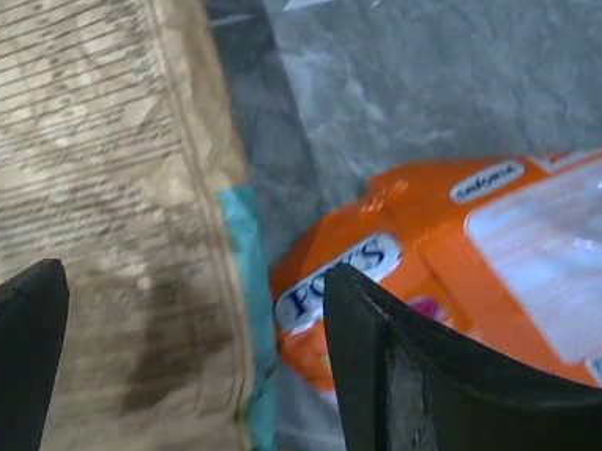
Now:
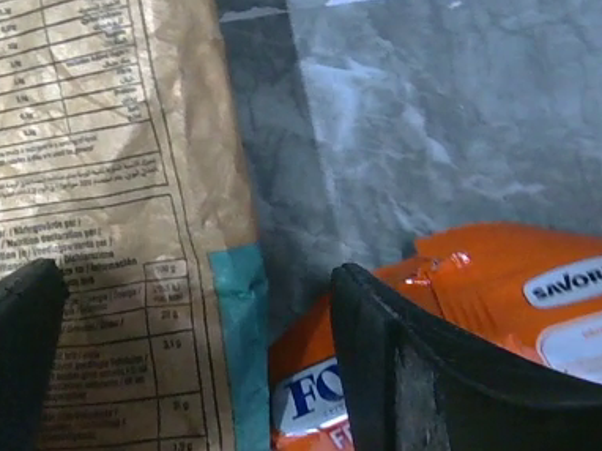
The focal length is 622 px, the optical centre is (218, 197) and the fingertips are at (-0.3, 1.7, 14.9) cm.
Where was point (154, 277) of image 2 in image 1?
[175, 218]
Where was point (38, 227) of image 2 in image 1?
[78, 189]
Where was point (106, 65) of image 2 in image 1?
[127, 52]
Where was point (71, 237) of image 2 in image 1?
[105, 193]
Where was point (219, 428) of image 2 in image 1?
[239, 331]
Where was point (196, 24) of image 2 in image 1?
[194, 14]
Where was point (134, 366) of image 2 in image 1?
[166, 291]
